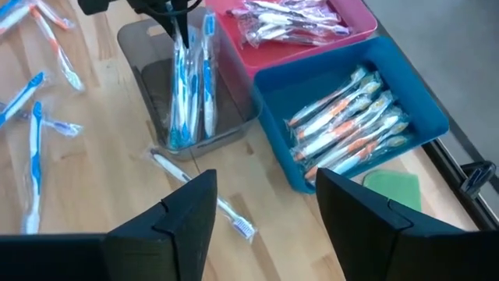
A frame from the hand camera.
[request] What's the z-distance of the toothbrush at (x=16, y=104) from the camera? Answer in a sentence.
[reply] The distance between the camera and the toothbrush at (x=16, y=104) comes out to 34.8 cm.
[request] Left of the end effector or right of it, where's the toothbrush at (x=16, y=104)? Answer in a sentence.
[reply] For alignment with the toothbrush at (x=16, y=104), the direction of travel is left.
